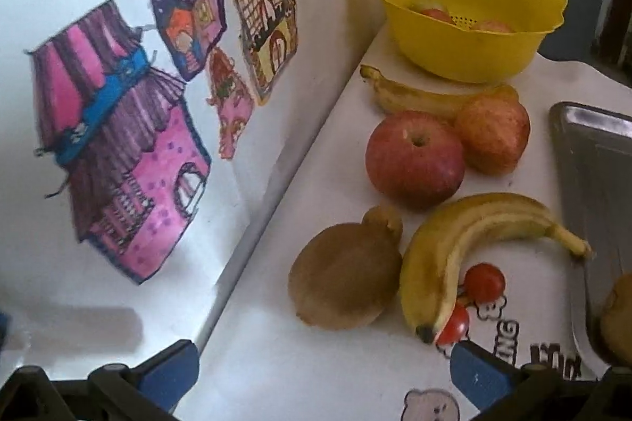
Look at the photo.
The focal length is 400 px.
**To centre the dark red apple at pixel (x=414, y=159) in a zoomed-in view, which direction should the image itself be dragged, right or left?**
left

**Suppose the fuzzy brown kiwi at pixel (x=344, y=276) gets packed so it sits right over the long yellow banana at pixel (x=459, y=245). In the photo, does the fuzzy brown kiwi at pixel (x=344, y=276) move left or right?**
right

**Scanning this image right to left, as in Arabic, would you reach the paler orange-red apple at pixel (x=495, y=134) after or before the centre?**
before

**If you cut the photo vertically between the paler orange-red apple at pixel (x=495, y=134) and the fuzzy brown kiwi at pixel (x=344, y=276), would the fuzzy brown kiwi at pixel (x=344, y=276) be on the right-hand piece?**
no

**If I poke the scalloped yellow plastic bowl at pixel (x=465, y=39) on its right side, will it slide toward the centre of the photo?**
yes

